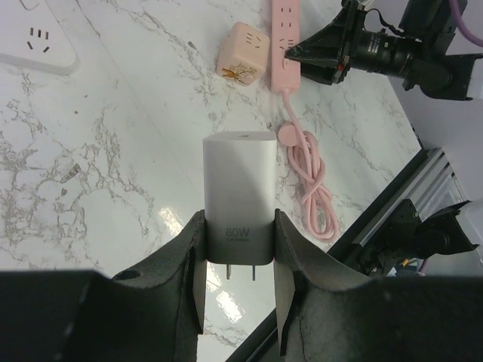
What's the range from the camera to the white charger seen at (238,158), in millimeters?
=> Around 121 mm.
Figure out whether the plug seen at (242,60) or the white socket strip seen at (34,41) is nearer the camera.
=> The white socket strip.
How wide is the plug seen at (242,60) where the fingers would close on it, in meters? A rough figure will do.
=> Around 0.07 m.
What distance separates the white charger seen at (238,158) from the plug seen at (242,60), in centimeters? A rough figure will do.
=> Around 31 cm.
